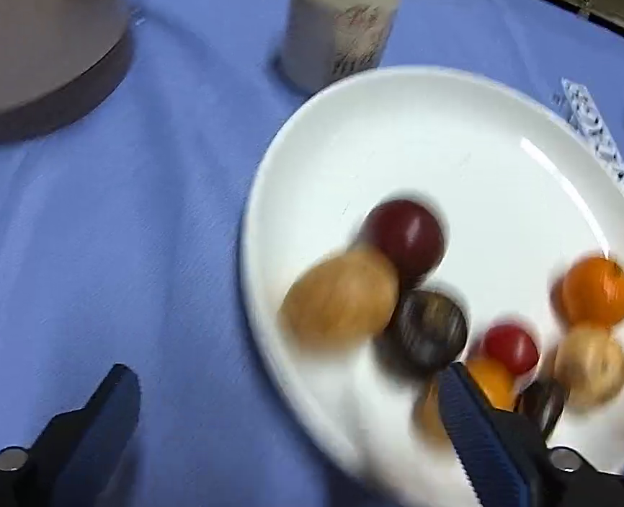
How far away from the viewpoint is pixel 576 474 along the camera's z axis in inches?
2.58

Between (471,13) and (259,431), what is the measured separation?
0.401 metres

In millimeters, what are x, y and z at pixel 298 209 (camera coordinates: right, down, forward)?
(-6, -21, 213)

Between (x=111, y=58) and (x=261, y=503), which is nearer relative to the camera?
(x=261, y=503)

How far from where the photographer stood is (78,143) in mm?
231

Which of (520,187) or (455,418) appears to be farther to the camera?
(520,187)

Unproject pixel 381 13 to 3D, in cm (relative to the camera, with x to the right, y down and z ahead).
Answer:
(4.0, -13.2, 21.7)

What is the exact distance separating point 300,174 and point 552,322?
162 millimetres

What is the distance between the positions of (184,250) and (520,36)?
1.235 ft

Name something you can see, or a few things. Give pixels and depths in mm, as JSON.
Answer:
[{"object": "white plate", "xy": [433, 121], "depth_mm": 263}, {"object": "dark red plum", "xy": [406, 233], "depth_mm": 184}, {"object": "spotted yellow fruit", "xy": [339, 298], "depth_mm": 168}]

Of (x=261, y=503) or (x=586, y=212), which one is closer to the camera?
(x=261, y=503)

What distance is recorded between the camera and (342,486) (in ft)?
0.568

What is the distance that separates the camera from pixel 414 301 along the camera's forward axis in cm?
18.7

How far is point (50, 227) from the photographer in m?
0.204

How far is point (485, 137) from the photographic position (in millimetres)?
268

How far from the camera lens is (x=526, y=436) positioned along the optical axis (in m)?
0.080

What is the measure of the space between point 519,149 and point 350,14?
0.470 feet

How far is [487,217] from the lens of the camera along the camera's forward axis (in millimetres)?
247
